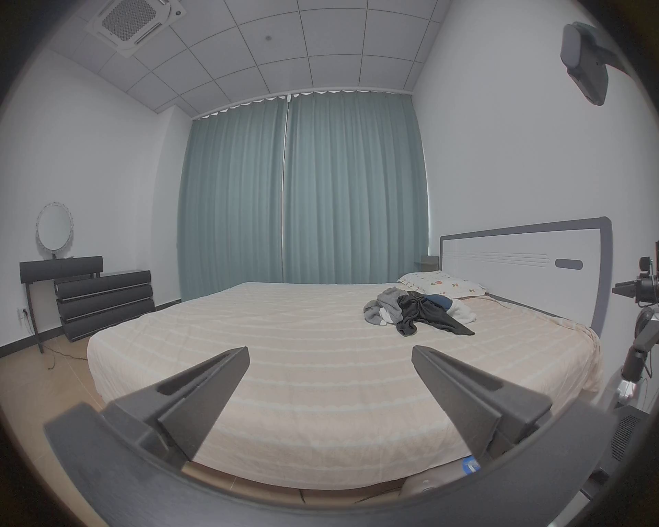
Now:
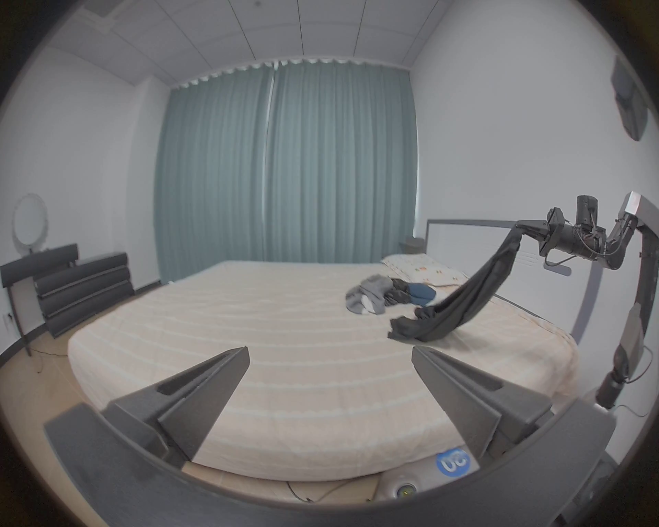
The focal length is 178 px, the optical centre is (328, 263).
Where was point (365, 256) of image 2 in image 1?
[381, 276]
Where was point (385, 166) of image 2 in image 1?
[396, 188]
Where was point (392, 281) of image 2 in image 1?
[408, 293]
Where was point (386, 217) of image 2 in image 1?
[400, 237]
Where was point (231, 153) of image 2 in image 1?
[252, 182]
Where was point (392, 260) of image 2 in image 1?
[409, 278]
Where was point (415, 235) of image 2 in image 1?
[430, 253]
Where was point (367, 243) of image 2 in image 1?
[383, 264]
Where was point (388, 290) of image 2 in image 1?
[404, 300]
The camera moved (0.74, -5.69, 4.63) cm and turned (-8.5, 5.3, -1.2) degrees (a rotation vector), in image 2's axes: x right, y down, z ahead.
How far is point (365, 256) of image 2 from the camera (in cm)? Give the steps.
Same point in image 1: (381, 276)
Lens distortion: small
Without the rotation = (381, 276) rotated by (8.5, -5.3, 1.2) degrees = (363, 250)
Parallax in y = 250 - 256 = -6 px, too small to triangulate
Estimated depth: about 195.2 cm
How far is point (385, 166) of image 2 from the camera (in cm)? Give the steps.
Same point in image 1: (396, 188)
Lens distortion: too large to triangulate
Estimated depth: about 174.8 cm
